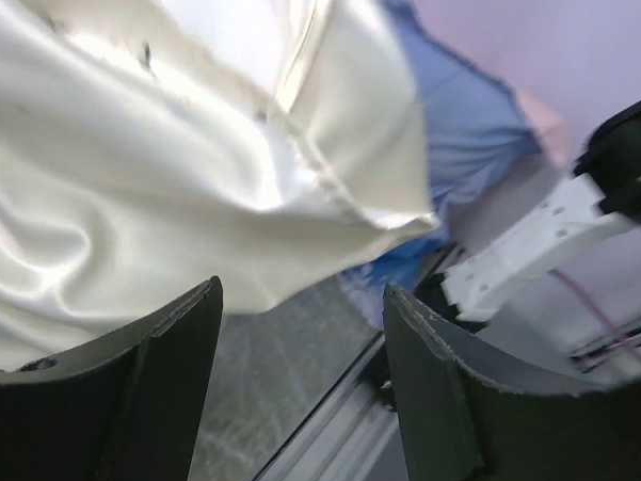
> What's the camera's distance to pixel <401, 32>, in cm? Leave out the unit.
61
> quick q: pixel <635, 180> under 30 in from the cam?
yes
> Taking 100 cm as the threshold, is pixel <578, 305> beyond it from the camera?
no
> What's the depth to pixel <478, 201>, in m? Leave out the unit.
0.78
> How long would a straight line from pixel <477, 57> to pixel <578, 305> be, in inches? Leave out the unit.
18
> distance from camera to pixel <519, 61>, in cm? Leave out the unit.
62
